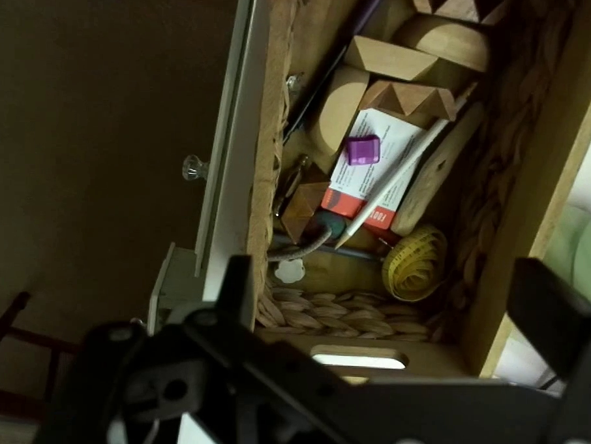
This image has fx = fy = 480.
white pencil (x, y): 390,183
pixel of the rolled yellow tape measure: 412,267
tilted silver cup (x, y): Not found
